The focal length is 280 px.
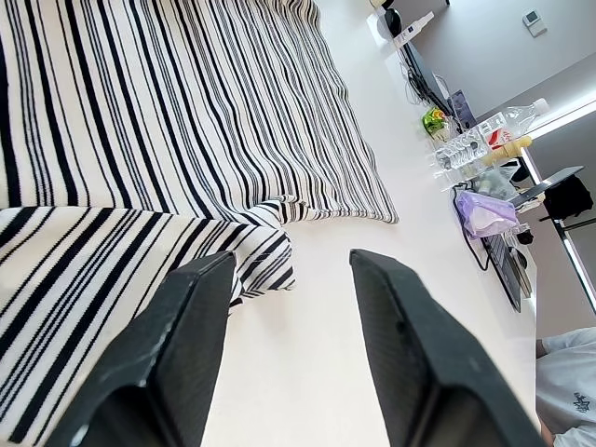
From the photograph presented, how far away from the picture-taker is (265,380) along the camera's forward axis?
148 millimetres

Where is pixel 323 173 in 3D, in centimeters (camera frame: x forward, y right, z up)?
(26.4, 2.6, 6.2)

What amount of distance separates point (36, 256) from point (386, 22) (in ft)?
3.59

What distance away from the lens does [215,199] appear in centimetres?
16.0

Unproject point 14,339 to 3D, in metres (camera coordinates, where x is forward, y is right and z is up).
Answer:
(0.087, -0.088, -0.031)

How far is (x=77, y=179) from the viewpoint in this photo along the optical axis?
4.56 inches

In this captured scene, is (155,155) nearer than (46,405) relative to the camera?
No

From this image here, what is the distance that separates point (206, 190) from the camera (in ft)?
0.53

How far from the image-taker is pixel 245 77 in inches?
9.11

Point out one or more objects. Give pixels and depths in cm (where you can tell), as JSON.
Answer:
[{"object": "small control panel", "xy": [532, 18]}, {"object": "dark screen", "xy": [549, 185]}, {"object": "purple bag", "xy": [484, 209], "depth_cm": 61.7}]

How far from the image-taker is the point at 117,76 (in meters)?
0.15

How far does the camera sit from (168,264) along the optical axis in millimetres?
130

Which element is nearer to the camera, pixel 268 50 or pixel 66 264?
pixel 66 264

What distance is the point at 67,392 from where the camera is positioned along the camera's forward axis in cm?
9.1

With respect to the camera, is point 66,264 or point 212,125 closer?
point 66,264

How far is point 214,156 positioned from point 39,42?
91 mm

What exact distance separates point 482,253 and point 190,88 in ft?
2.41

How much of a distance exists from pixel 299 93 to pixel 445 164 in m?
0.54
